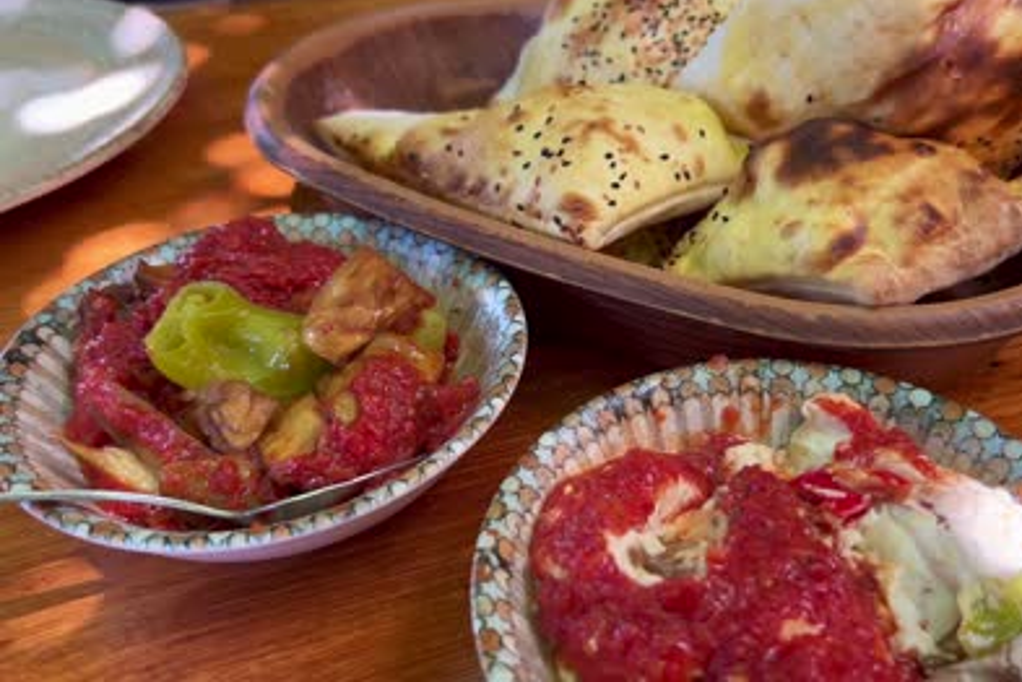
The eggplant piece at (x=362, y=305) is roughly 19 mm across.
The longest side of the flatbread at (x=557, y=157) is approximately 118 mm.
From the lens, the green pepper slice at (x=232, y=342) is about 438 mm away.
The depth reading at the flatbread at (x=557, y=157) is 478 mm.
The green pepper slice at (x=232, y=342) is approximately 21 mm in width.
